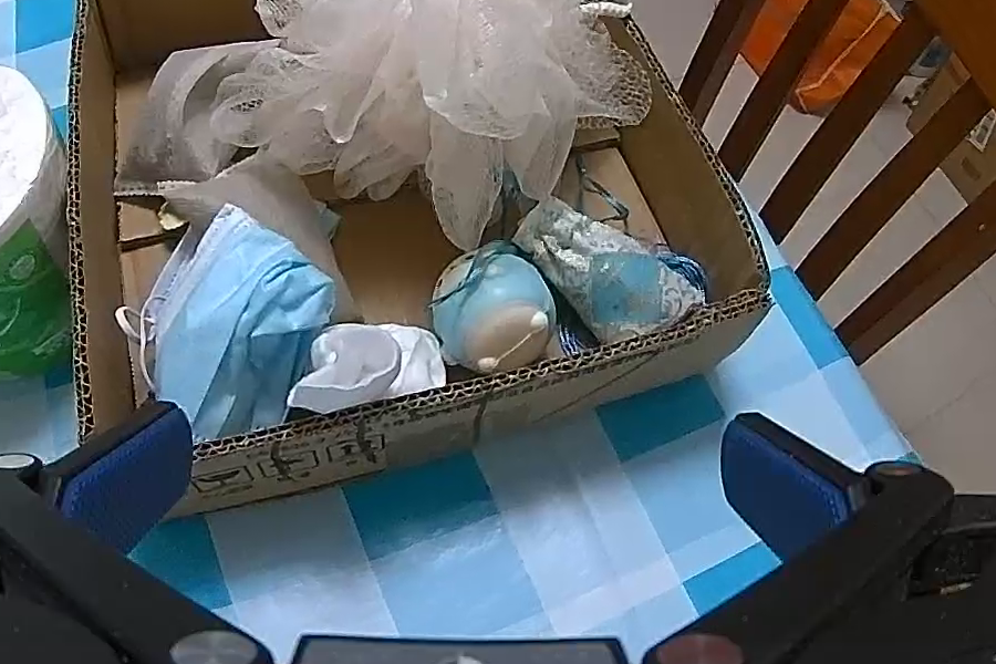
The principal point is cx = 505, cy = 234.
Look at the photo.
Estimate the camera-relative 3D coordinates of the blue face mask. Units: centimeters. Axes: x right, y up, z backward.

(-7.5, -3.1, -26.5)

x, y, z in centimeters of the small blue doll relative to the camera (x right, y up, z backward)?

(1.2, -3.2, -30.0)

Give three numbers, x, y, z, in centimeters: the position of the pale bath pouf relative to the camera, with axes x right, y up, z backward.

(-0.6, 5.9, -27.9)

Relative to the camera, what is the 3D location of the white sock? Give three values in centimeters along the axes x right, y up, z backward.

(-3.0, -4.4, -25.4)

